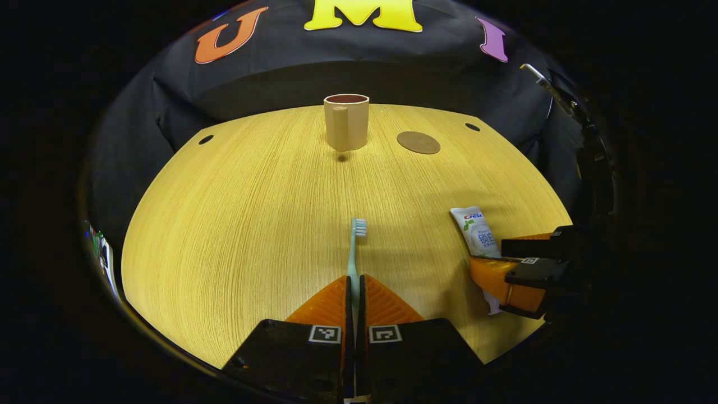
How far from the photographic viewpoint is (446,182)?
25.2cm

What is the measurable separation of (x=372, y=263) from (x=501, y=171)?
34.2 cm

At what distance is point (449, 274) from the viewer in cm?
16.3

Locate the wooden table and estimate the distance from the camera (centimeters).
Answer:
(252, 196), 22.8 centimeters

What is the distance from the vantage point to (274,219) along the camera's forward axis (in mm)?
205

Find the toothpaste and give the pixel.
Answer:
(474,227)

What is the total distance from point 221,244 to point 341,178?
0.20m

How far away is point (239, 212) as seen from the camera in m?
0.21

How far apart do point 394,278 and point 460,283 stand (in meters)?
0.08

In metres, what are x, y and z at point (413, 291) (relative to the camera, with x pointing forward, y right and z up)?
(0.153, 0.056, -0.095)

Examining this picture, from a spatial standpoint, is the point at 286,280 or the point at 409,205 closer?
the point at 286,280

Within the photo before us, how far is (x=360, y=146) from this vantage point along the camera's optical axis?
0.990 ft

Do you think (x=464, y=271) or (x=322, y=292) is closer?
(x=322, y=292)

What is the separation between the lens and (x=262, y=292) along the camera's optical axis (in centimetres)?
14.6

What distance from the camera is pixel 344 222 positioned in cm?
20.5

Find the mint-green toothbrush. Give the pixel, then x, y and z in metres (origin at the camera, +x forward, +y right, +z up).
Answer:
[352,264], at (0.151, -0.004, -0.059)

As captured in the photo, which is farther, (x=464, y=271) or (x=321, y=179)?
(x=321, y=179)

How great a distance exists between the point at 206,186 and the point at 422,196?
14.57 inches

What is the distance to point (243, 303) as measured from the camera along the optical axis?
134 mm

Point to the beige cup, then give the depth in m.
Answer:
[346,122], 0.232 m

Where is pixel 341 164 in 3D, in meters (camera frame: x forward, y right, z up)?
(0.273, -0.024, 0.074)
